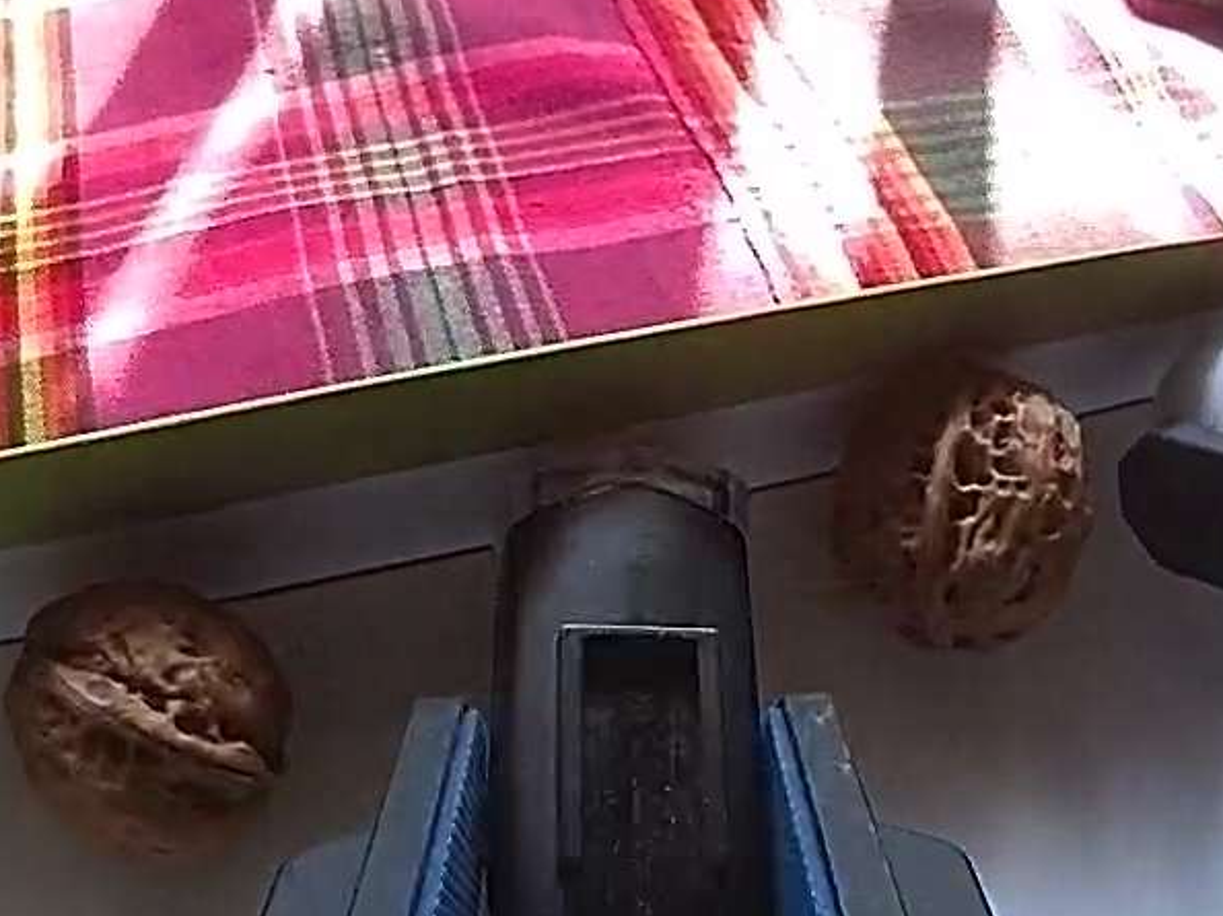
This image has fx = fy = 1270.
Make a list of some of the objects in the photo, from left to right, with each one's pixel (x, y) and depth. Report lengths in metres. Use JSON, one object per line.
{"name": "brown walnut", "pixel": [147, 713], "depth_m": 0.111}
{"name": "brown walnut", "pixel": [960, 490], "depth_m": 0.131}

